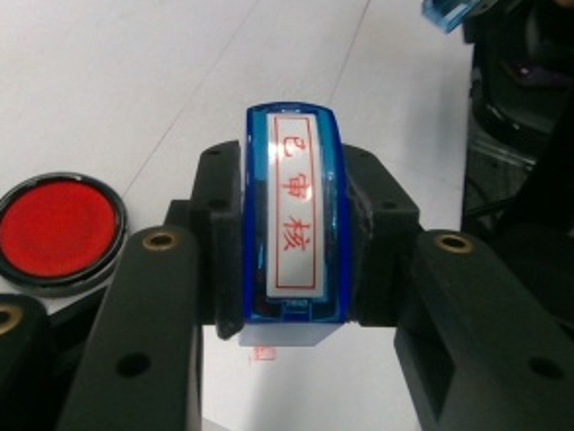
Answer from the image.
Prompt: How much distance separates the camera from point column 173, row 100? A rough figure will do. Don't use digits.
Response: twenty-nine centimetres

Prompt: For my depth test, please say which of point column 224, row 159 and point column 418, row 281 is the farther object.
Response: point column 224, row 159

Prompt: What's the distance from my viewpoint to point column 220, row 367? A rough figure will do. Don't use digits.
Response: twenty centimetres

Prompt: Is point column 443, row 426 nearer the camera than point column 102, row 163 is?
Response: yes

